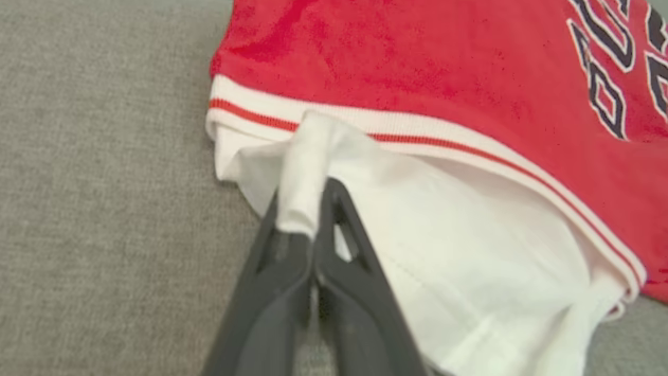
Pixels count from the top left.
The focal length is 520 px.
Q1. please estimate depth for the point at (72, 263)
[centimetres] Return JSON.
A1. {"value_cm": 13.0}

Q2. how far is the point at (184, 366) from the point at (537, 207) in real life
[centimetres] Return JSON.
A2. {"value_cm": 11.4}

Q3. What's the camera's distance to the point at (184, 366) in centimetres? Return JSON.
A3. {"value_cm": 12.5}

